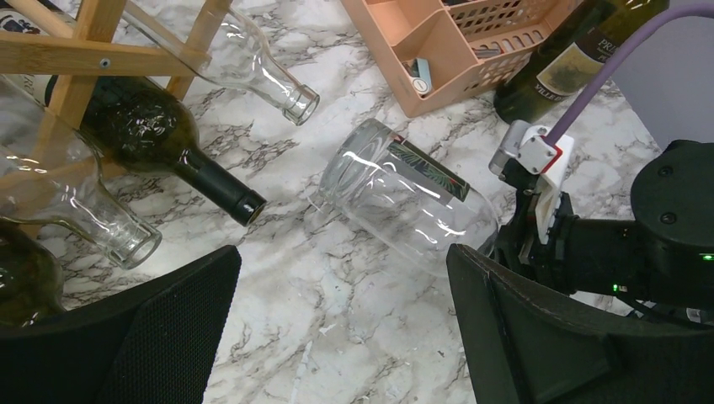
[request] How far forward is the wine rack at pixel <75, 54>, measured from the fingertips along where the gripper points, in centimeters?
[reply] 12.7 cm
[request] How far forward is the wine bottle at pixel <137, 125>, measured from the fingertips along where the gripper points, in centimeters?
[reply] 14.7 cm
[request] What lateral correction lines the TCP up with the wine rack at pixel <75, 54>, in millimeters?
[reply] left by 161 mm
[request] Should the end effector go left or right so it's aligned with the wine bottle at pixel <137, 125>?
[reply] left
